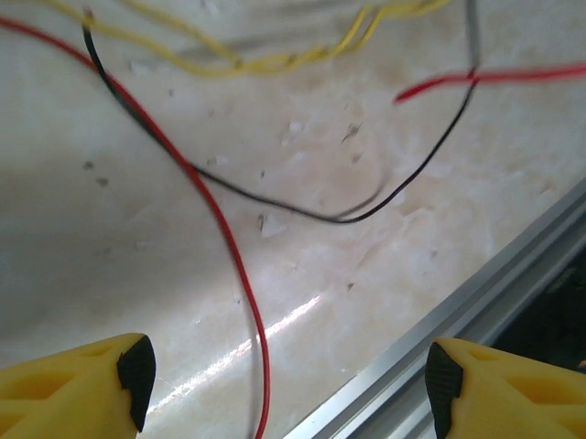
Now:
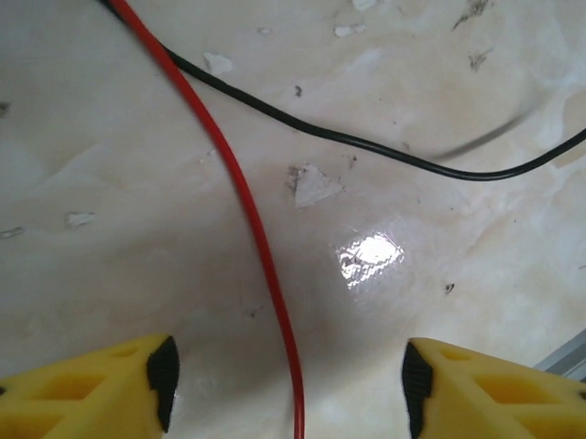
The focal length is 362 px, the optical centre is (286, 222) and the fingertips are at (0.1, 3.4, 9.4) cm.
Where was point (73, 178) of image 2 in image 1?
[140, 221]
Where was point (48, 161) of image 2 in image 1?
[126, 211]
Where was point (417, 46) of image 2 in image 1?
[324, 150]
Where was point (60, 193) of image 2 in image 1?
[133, 229]
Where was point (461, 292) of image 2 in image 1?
[357, 288]
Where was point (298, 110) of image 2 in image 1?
[262, 184]
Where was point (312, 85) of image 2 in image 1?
[270, 171]
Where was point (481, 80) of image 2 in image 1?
[359, 168]
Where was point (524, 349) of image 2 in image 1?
[396, 323]
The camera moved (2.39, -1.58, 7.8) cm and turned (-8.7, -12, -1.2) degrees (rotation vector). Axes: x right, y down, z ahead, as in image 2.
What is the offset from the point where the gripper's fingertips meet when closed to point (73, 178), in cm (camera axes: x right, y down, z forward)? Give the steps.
Same point in image 1: (140, 221)
Lens distortion: small
Corrected for the turn = (140, 221) rotated by (8.7, 12, 1.2) degrees = (222, 165)
Shift in x = 222 - 73 = 149 px
Pixels from centre = 222 - 286 = -64 px
Depth = (focal length * move right - pixels from centre * move ahead) / shift = (362 * 2.39 - (-64) * 7.8) / 149 = (865.18 - (-499.2)) / 149 = 1364.38 / 149 = 9.2 cm
Right of the camera = (x - centre x) * depth / focal length = (73 - 286) * 9.2 / 362 = -5.4 cm
Down from the camera = (y - centre y) * depth / focal length = (178 - 222) * 9.2 / 362 = -1.1 cm
From the fingertips = (right, down, depth) - fingertips = (-5.4, -1.1, 9.2) - (0.1, 3.4, 9.4) = (-5.5, -4.5, -0.2) cm
Between the fingers? no
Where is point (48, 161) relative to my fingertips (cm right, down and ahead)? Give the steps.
Same point in image 1: (126, 211)
Lens distortion: small
Corrected for the turn = (126, 211) rotated by (8.7, 12, 1.2) degrees = (209, 155)
Shift in x = 209 - 48 = 161 px
Pixels from centre = 209 - 286 = -77 px
Depth = (focal length * move right - pixels from centre * move ahead) / shift = (362 * 2.39 - (-77) * 7.8) / 161 = (865.18 - (-600.6)) / 161 = 1465.78 / 161 = 9.1 cm
Right of the camera = (x - centre x) * depth / focal length = (48 - 286) * 9.1 / 362 = -6.0 cm
Down from the camera = (y - centre y) * depth / focal length = (161 - 222) * 9.1 / 362 = -1.5 cm
From the fingertips = (right, down, depth) - fingertips = (-6.0, -1.5, 9.1) - (0.1, 3.4, 9.4) = (-6.1, -4.9, -0.3) cm
Between the fingers? no
